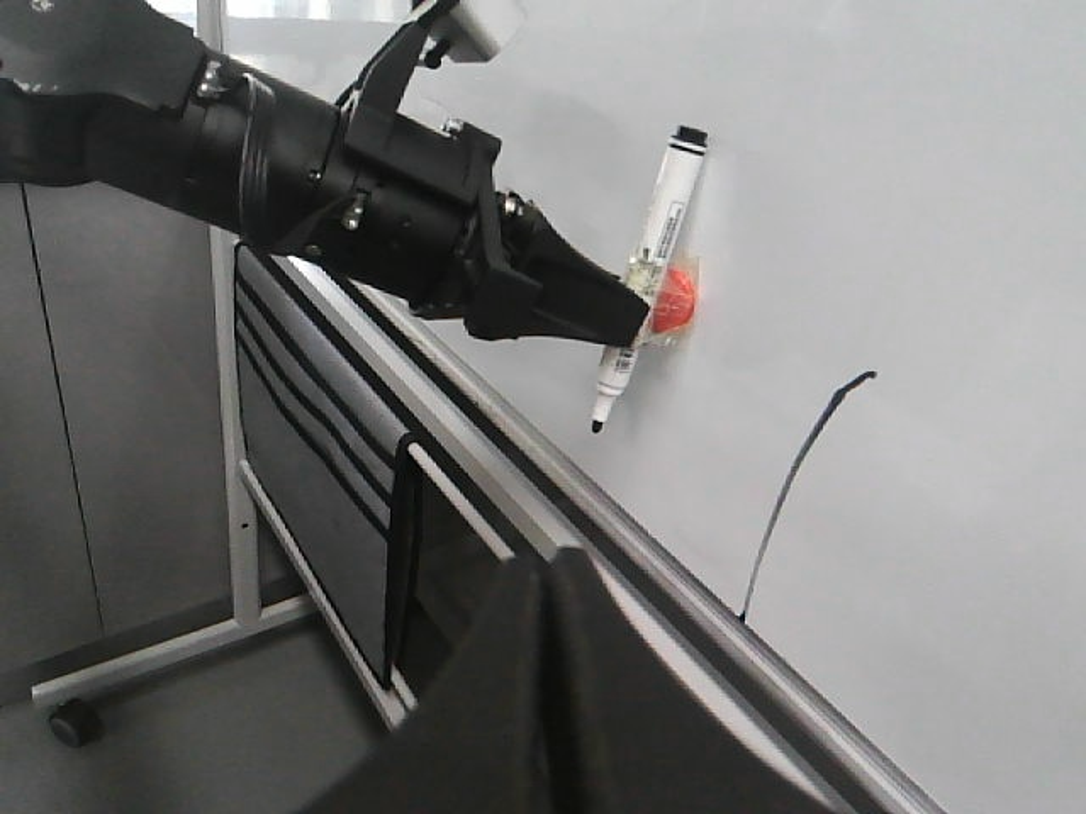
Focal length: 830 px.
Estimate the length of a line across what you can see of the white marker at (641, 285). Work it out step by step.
True size ≈ 14.6 cm
Opposite edges: (594, 432), (693, 129)
Size in the image = √((693 − 594)² + (432 − 129)²) = 319 px
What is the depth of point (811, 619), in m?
0.34
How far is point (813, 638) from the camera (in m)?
0.34
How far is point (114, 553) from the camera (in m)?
1.09
